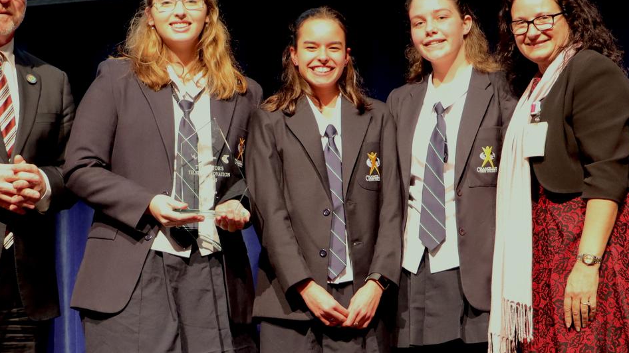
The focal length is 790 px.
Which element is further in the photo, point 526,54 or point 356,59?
point 356,59

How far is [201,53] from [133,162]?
44 centimetres

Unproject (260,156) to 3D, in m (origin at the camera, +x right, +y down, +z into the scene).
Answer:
(-0.16, -0.06, 2.44)

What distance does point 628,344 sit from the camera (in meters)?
2.17

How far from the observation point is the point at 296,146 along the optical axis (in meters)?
2.45

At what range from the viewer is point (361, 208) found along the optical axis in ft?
7.98

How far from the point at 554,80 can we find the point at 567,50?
0.38 ft

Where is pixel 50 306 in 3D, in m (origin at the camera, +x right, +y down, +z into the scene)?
(-0.80, 0.40, 2.37)

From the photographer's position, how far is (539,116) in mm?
2352

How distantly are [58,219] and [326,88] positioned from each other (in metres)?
1.76

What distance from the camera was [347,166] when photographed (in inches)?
96.2

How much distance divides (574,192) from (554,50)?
0.45m

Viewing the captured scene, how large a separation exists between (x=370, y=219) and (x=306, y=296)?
313 millimetres

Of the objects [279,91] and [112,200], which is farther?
[279,91]

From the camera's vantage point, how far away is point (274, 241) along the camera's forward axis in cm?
235

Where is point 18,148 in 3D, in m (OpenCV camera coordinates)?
(-0.89, -0.08, 2.34)

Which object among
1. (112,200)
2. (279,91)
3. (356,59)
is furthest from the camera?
(356,59)

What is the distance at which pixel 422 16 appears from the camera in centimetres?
258

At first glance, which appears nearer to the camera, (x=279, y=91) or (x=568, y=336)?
(x=568, y=336)

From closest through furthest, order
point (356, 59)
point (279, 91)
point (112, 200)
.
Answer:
point (112, 200) < point (279, 91) < point (356, 59)

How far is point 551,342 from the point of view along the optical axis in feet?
7.42

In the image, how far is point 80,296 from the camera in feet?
7.35

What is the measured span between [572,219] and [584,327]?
295mm
